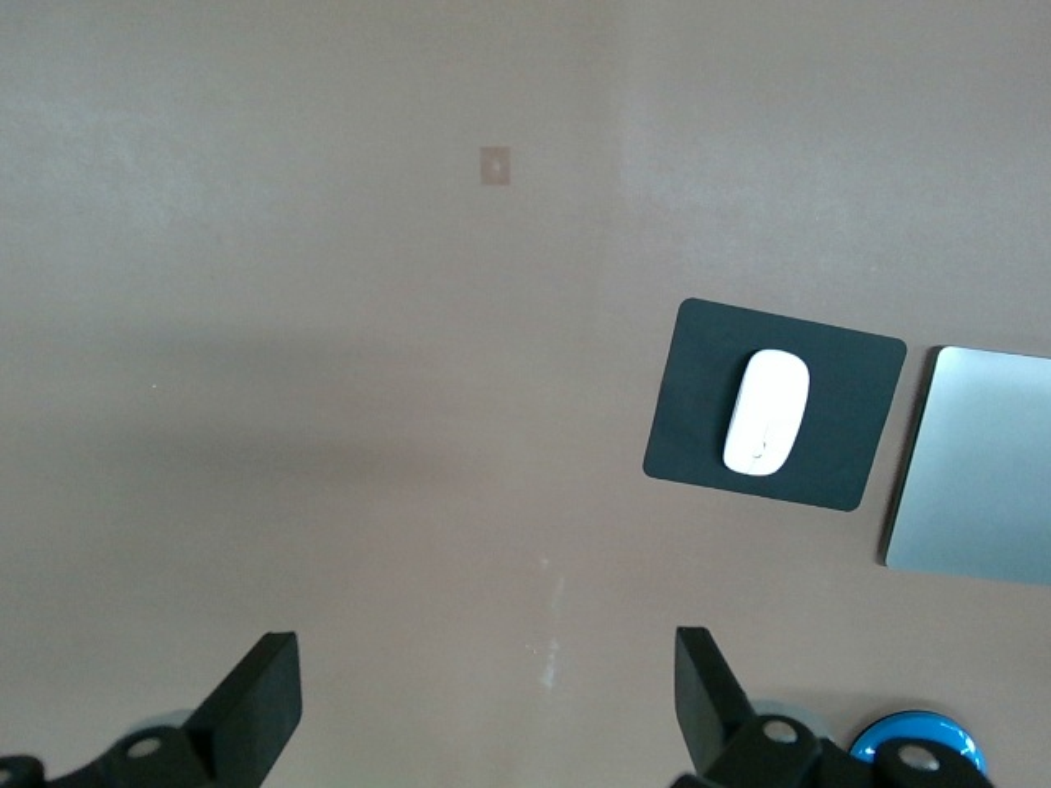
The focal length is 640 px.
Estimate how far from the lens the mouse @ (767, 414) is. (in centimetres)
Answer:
Somewhere near 54.4 centimetres.
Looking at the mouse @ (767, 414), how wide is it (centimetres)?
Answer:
That'd be about 5.9 centimetres.
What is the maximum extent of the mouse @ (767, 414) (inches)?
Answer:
Best guess, 4.3 inches.
